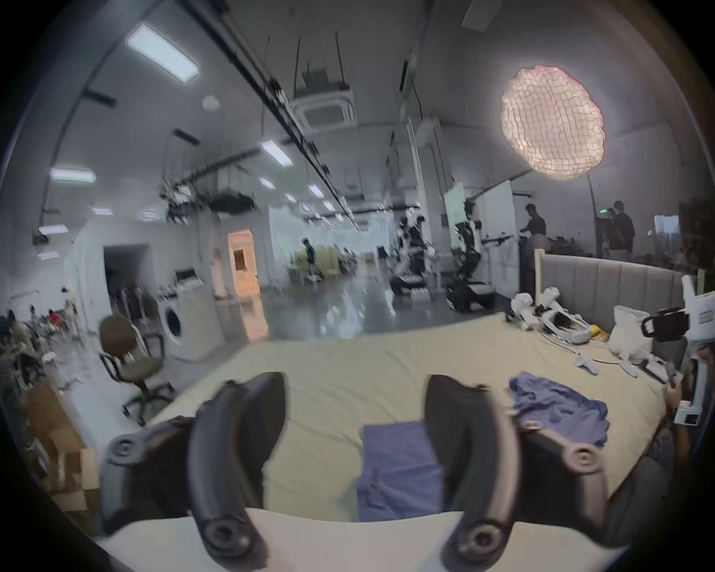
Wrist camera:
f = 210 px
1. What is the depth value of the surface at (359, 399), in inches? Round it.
About 24 inches.
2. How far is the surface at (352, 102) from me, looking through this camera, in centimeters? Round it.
About 237 centimeters.
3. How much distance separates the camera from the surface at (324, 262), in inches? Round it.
About 289 inches.
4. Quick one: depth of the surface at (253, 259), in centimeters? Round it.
About 684 centimeters.
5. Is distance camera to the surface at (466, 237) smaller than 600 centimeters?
Yes.
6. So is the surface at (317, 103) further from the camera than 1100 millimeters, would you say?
Yes.
